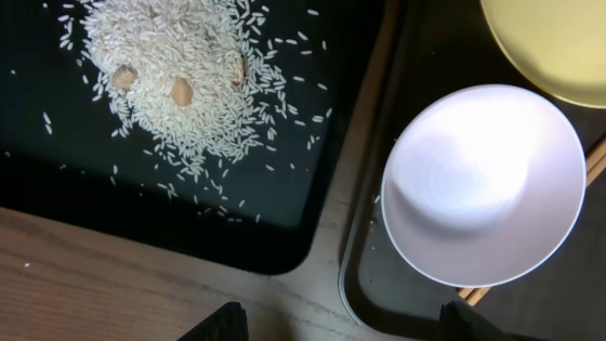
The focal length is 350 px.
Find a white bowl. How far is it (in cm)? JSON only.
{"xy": [484, 179], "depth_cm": 24.3}
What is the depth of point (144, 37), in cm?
21.4
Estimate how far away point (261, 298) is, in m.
0.27
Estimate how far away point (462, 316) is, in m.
0.08
